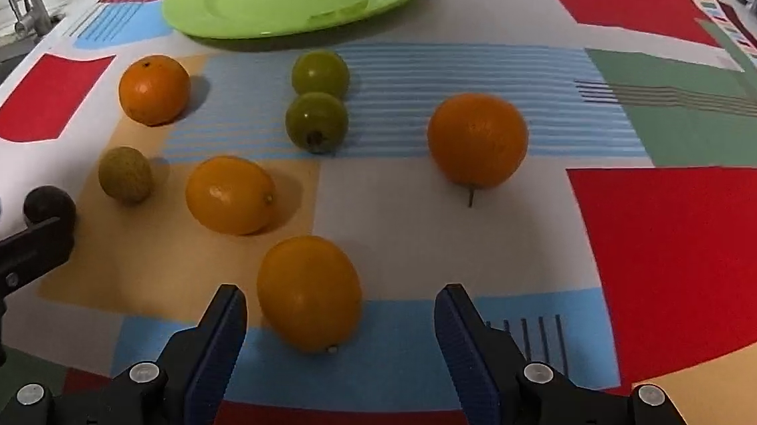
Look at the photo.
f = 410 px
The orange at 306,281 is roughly 3.1 cm across.
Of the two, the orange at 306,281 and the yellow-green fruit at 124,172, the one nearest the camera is the orange.
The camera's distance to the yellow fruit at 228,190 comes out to 14.6 cm.
